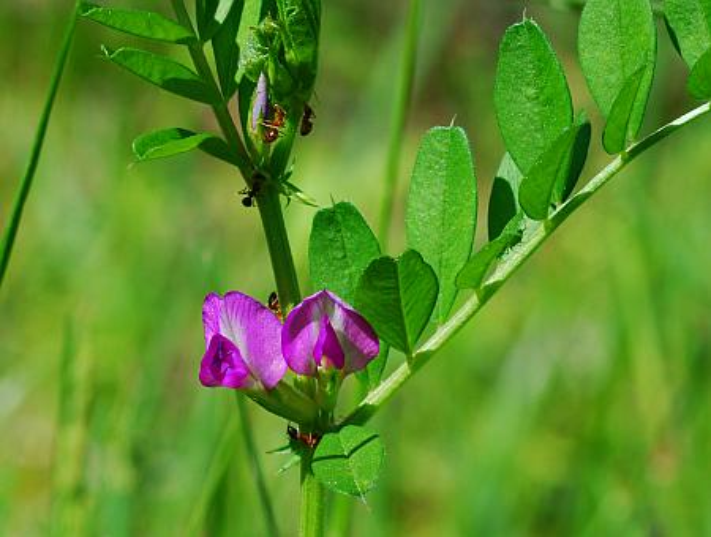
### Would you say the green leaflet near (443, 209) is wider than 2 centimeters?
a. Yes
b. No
b.

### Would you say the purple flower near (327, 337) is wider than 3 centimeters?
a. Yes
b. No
b.

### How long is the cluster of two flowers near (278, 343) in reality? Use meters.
0.019 meters

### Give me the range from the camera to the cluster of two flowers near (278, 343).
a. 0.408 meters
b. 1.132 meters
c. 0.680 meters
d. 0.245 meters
d.

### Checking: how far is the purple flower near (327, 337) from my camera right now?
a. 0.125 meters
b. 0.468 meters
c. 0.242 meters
c.

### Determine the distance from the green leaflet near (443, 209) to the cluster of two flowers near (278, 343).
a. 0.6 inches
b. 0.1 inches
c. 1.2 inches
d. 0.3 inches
c.

